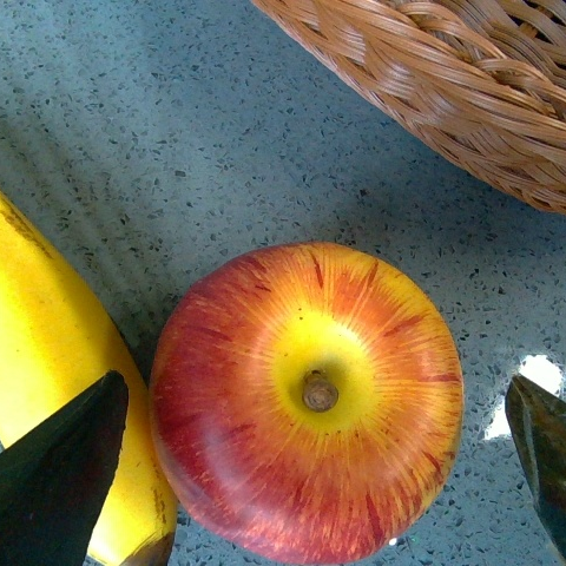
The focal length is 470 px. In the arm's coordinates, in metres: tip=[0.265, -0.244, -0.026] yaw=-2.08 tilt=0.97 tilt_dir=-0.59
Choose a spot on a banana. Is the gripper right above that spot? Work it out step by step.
Banana: pixel (31, 335)
Where the gripper would land: (311, 389)
Error right in the image ≈ -0.066 m
Error up in the image ≈ 0.014 m
Image right, in the arm's axes = (cos(yaw), sin(yaw)) = (cos(-2.08), sin(-2.08)) = (-0.487, -0.873)
Image up, in the arm's axes = (-sin(yaw), cos(yaw)) = (0.873, -0.487)
Move = error right * image right + error up * image up = -0.066 * (-0.487, -0.873) + 0.014 * (0.873, -0.487) = (0.044, 0.051) m
Goal = tip + move = (0.265, -0.244) + (0.044, 0.051) = (0.309, -0.193) m
Length of the move = sqrt(0.044^2 + 0.051^2) = 0.067 m
Lined up (within 0.02 m)? 0.067 >= 0.02, so no
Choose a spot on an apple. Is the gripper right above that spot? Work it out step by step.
Apple: pixel (307, 376)
Where the gripper would land: (311, 389)
Error right in the image ≈ -0.001 m
Error up in the image ≈ 0.002 m
Image right, in the arm's axes = (cos(yaw), sin(yaw)) = (cos(-2.08), sin(-2.08)) = (-0.487, -0.873)
Image up, in the arm's axes = (-sin(yaw), cos(yaw)) = (0.873, -0.487)
Move = error right * image right + error up * image up = -0.001 * (-0.487, -0.873) + 0.002 * (0.873, -0.487) = (0.002, 0.000) m
Goal = tip + move = (0.265, -0.244) + (0.002, 0.000) = (0.267, -0.244) m
Length of the move = sqrt(0.002^2 + 0.000^2) = 0.002 m
Lined up (within 0.02 m)? 0.002 < 0.02, so yes
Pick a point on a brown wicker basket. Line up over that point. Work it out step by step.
Brown wicker basket: pixel (513, 87)
Where the gripper would land: (311, 389)
Error right in the image ≈ 0.055 m
Error up in the image ≈ 0.081 m
Image right, in the arm's axes = (cos(yaw), sin(yaw)) = (cos(-2.08), sin(-2.08)) = (-0.487, -0.873)
Image up, in the arm's axes = (-sin(yaw), cos(yaw)) = (0.873, -0.487)
Move = error right * image right + error up * image up = 0.055 * (-0.487, -0.873) + 0.081 * (0.873, -0.487) = (0.044, -0.087) m
Goal = tip + move = (0.265, -0.244) + (0.044, -0.087) = (0.309, -0.331) m
Length of the move = sqrt(0.044^2 + (-0.087)^2) = 0.097 m
Lined up already (within 0.02 m)? 0.097 >= 0.02, so no
